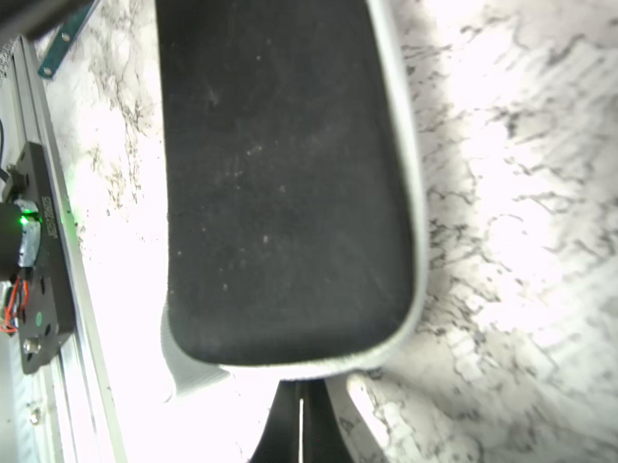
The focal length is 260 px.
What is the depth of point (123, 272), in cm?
16.8
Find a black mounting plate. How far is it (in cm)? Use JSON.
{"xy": [46, 326], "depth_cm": 19.1}
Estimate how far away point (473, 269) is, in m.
0.080
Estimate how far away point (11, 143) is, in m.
0.298
